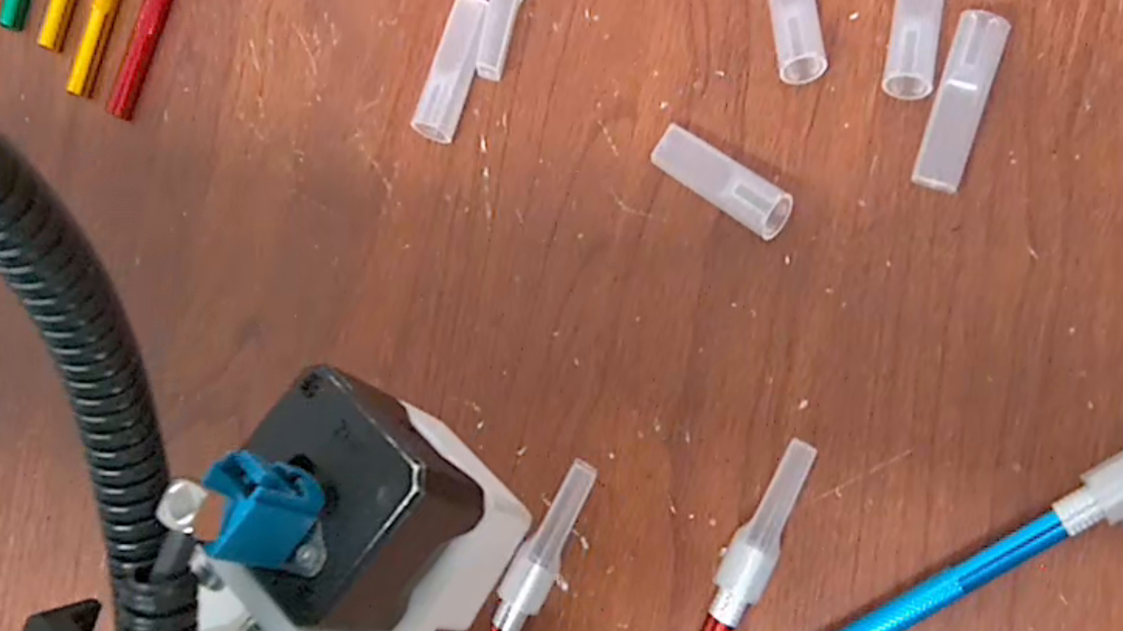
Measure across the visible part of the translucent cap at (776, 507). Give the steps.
True span: about 4.8 cm
Endpoints: (719, 622), (808, 443)
Span in pixels = sqrt((808 - 719)^2 + (622 - 443)^2) = 200 px
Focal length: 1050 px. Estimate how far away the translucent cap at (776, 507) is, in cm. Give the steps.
Depth = focal length * true span / span in pixels = 1050 * 4.8 / 200 = 25.2 cm
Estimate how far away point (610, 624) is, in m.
0.282
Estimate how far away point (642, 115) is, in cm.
29.4
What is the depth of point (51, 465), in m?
0.344
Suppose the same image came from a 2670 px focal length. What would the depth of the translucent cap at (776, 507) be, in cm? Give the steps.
Depth = focal length * true span / span in pixels = 2670 * 4.8 / 200 = 64.1 cm
